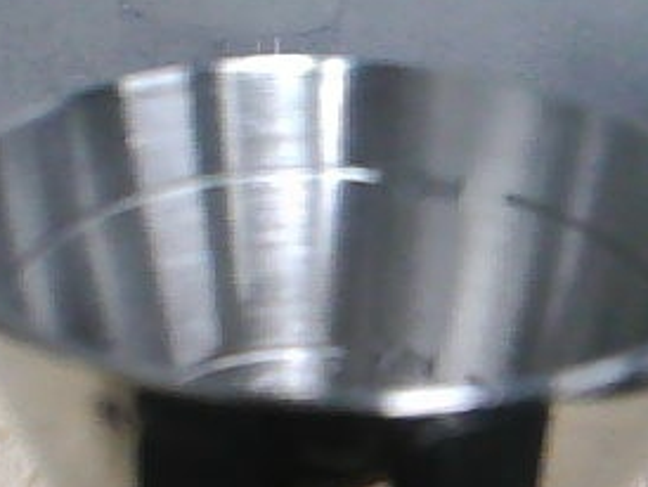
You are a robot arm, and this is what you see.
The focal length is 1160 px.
Distance of the surface at 592,424 relative to the surface at 294,263? ~0.060 meters
How far does the surface at 164,417 sit from the surface at 69,232? ~0.046 meters
Looking at this photo, what's the depth of the surface at 277,152? ~0.114 meters
0.033 meters — is the surface at 164,417 closer than that to the camera? Yes or no? No
Range to the surface at 69,232? ~0.099 meters
State how much farther from the camera the surface at 334,13 is than the surface at 592,424. ~0.482 meters
Range to the surface at 554,133? ~0.108 meters
How far from the surface at 277,152 is the surface at 554,133? ~0.026 meters
